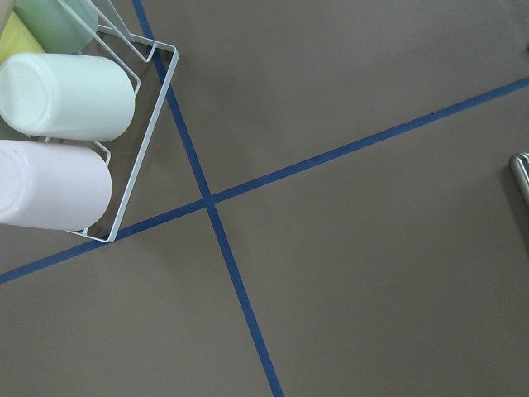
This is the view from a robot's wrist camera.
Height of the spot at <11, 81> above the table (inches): 6.3
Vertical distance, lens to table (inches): 16.3
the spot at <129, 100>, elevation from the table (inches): 3.8
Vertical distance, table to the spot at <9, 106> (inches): 6.1
